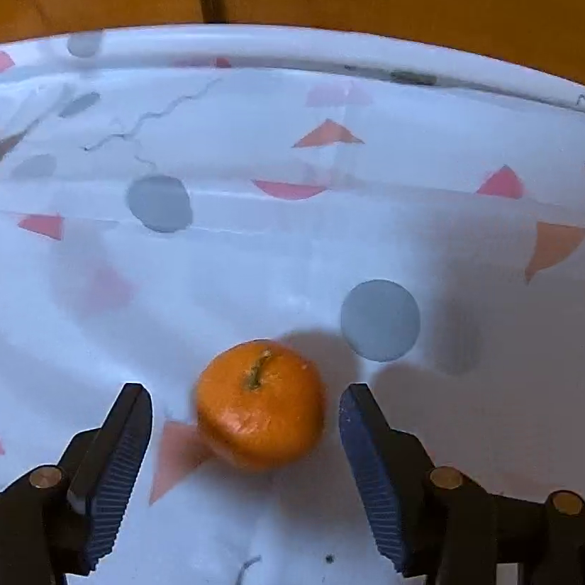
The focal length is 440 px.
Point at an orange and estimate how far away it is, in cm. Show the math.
Location: (259, 396)
Edge pixels: (196, 410), (324, 399)
Apparent size = sqrt((324 - 196)**2 + (410 - 399)**2) = 128 px
Real size ~ 3.6 cm
Depth = focal length * real size / apparent size = 440 * 3.6 / 128 = 12.4 cm
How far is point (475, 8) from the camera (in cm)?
19.6
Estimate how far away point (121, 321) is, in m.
0.163
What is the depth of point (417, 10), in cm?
21.1
